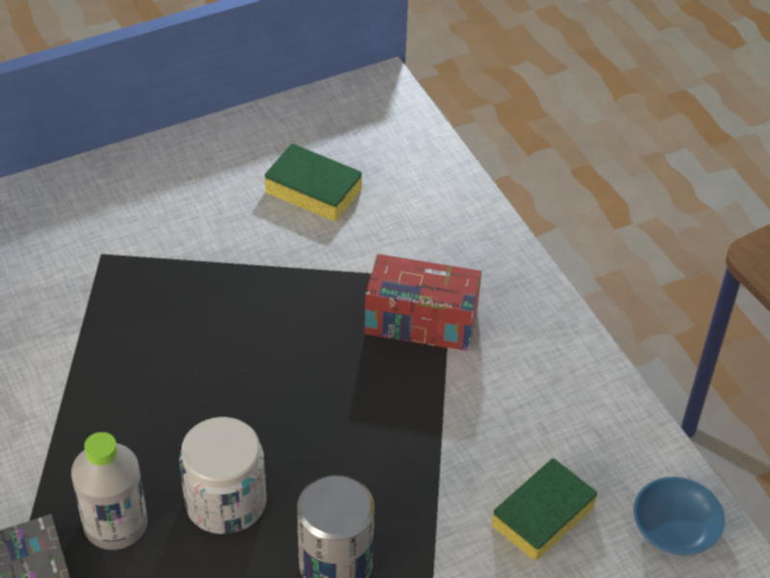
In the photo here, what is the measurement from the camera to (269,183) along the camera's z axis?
73.75 inches

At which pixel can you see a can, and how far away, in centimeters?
(335, 529), 144.3 centimeters

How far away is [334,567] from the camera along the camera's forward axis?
4.847 feet

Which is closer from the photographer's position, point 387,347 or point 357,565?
point 357,565

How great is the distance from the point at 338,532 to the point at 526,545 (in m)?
0.217

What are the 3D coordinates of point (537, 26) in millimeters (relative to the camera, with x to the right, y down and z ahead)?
(342, -588, 3416)

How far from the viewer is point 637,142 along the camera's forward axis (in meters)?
3.174

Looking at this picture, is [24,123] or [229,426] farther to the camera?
[24,123]

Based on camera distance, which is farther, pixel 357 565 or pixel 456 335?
pixel 456 335

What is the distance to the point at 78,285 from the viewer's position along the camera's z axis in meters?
1.783

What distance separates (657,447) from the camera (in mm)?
1650

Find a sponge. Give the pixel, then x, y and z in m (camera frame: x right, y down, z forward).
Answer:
[313, 182], at (-0.088, -0.130, 1.860)

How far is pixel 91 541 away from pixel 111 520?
0.190 ft

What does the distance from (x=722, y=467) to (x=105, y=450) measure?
1457mm

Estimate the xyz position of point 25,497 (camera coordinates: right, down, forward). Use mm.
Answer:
(-375, 217, 1588)

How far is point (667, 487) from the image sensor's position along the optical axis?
160.0 centimetres

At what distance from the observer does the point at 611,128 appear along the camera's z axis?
319.9cm

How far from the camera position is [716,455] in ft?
8.703

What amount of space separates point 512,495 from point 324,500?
0.218 metres
